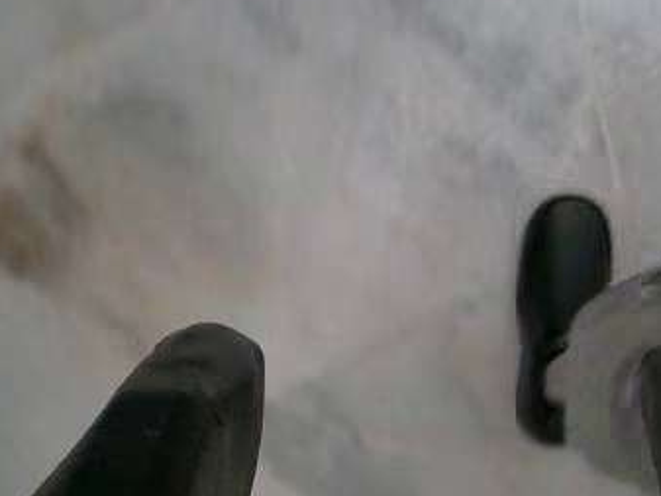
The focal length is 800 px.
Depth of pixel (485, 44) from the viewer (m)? It's about 0.599 meters away.
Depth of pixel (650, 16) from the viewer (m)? It's about 0.581 meters away.
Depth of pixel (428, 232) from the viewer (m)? It's about 0.612 meters away.
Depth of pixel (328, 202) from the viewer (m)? It's about 0.621 meters away.
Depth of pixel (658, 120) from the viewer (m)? It's about 0.583 meters away.
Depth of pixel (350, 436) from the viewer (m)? It's about 0.631 meters away.
